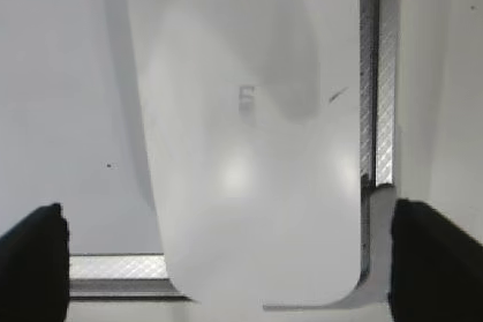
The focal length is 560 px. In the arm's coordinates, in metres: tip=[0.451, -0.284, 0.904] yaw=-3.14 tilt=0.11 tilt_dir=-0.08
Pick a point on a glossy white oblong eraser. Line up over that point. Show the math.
Glossy white oblong eraser: pixel (247, 85)
Where the gripper would land: (241, 140)
Error right in the picture ≈ 0.002 m
Error up in the picture ≈ 0.016 m
Picture right, in the arm's axes = (cos(yaw), sin(yaw)) = (cos(-3.14), sin(-3.14)) = (-1.000, -0.002)
Picture up, in the arm's axes = (-sin(yaw), cos(yaw)) = (0.002, -1.000)
Move = error right × picture right + error up × picture up = 0.002 × (-1.000, -0.002) + 0.016 × (0.002, -1.000) = (-0.002, -0.016) m
New position = tip + move = (0.451, -0.284) + (-0.002, -0.016) = (0.449, -0.300) m
Length of the move = √((-0.002)² + (-0.016)²) = 0.016 m
Lined up already (within 0.02 m)? 0.016 < 0.02, so yes
